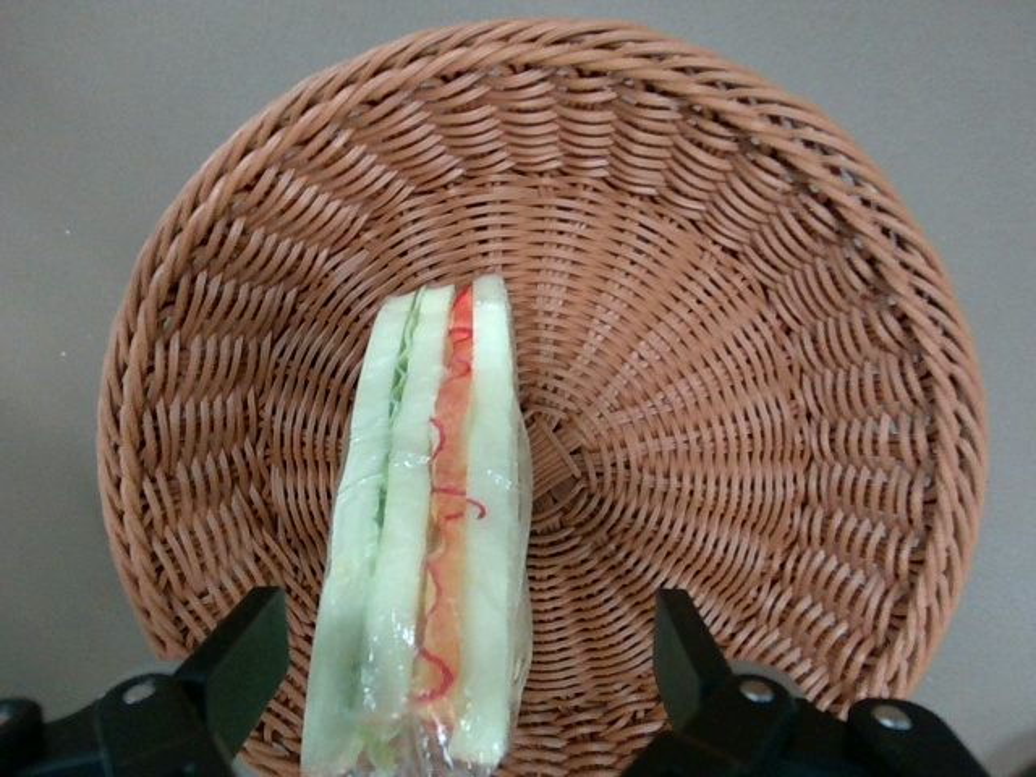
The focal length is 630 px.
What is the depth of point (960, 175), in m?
0.237
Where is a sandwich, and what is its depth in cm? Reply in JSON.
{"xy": [431, 534], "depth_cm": 16.5}
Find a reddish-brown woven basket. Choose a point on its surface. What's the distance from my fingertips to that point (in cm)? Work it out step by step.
Where the fingertips would meet: pixel (475, 598), depth ≈ 16.3 cm
Reddish-brown woven basket: pixel (729, 324), depth ≈ 23.4 cm
Ahead = object depth - fingertip depth = 23.4 - 16.3 = 7.1 cm
Right of the fingertips ≈ 8.9 cm
Down from the fingertips ≈ -7.9 cm
Straight-line distance = sqrt(ahead^2 + right^2 + down^2) = sqrt(7.1^2 + 8.9^2 + (-7.9)^2) = 13.9 cm
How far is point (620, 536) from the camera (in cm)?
25.0
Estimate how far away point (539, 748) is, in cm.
25.5
